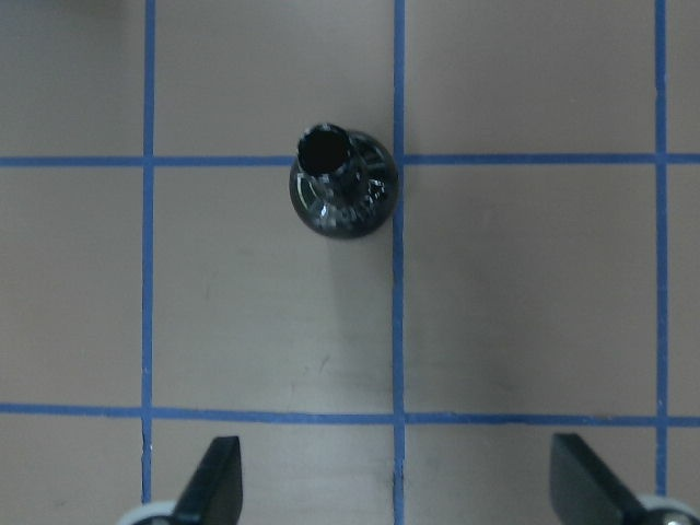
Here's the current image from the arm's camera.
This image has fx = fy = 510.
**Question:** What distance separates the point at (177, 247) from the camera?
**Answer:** 48.3cm.

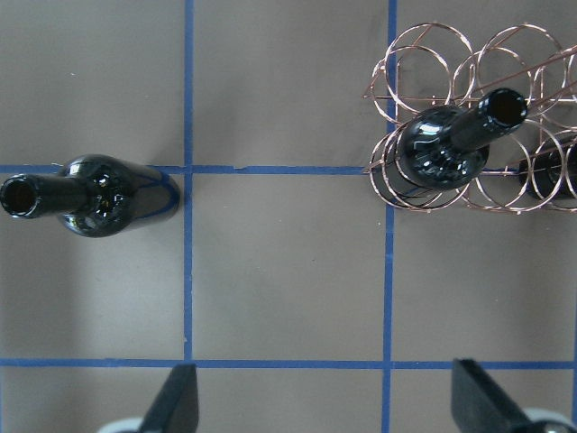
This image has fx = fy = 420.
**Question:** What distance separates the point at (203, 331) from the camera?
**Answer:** 51.2cm.

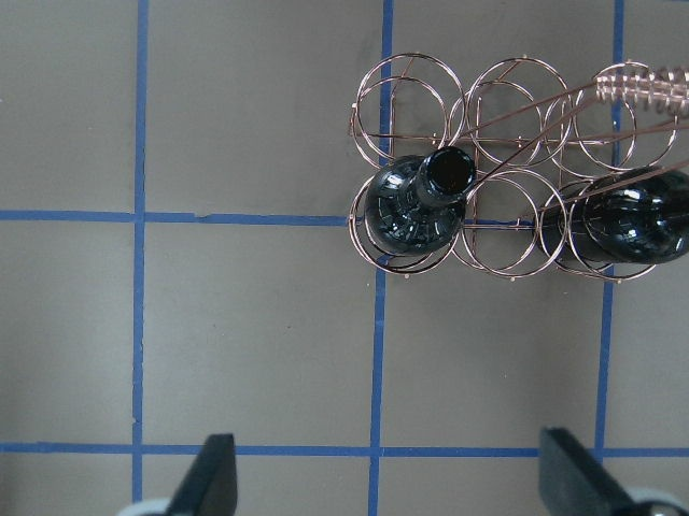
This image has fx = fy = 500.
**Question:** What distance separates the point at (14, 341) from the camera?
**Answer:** 50.1cm.

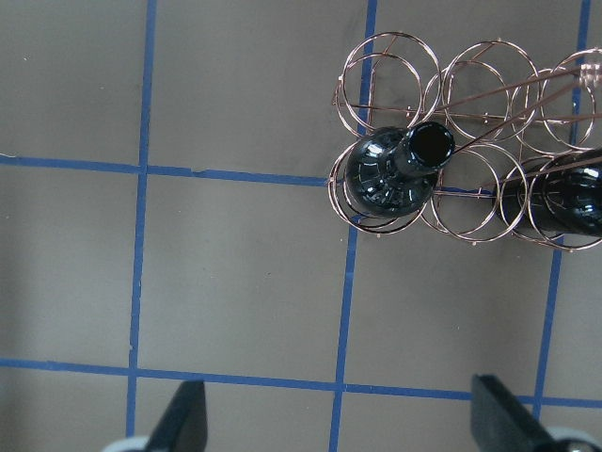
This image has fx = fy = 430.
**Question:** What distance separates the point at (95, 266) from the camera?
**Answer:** 50.3cm.

